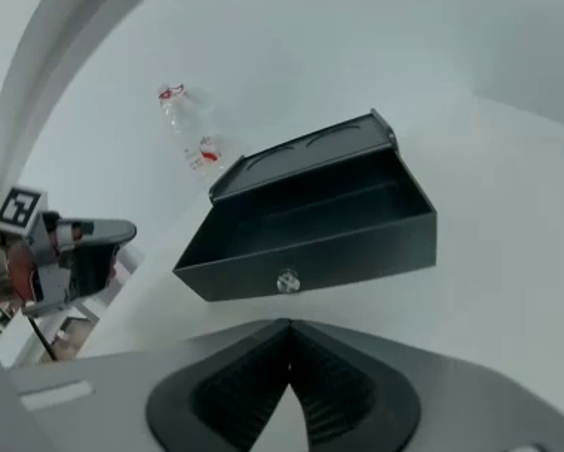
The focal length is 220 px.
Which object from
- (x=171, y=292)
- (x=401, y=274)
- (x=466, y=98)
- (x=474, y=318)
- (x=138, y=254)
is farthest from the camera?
(x=138, y=254)

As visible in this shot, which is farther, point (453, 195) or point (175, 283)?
point (175, 283)

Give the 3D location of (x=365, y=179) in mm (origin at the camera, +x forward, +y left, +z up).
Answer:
(254, -100, 55)

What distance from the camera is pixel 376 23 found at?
14.02 inches

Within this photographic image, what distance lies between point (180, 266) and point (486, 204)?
323 millimetres

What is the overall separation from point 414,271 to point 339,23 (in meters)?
0.52

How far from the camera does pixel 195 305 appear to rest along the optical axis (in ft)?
0.85

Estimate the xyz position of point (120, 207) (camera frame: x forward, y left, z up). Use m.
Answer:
(0.783, 0.637, 0.066)

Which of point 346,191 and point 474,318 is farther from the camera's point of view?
point 346,191

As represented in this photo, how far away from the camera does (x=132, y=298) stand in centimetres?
33.9

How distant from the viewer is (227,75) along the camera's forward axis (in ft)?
1.55

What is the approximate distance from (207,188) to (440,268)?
1.890 feet

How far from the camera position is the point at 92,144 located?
63.3 centimetres

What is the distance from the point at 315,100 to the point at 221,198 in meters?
0.36

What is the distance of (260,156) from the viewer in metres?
0.36

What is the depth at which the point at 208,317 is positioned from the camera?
0.764ft

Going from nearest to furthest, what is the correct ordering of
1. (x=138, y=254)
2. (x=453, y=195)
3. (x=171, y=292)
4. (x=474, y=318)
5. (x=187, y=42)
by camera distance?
(x=474, y=318), (x=453, y=195), (x=171, y=292), (x=187, y=42), (x=138, y=254)

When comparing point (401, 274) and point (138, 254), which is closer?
point (401, 274)

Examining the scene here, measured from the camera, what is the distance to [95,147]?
639mm

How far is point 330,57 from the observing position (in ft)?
1.38

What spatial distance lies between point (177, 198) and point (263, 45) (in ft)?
1.75

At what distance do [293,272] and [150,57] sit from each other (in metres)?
0.65

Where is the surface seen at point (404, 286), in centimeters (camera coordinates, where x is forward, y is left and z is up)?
(16.0, -9.5, -4.8)
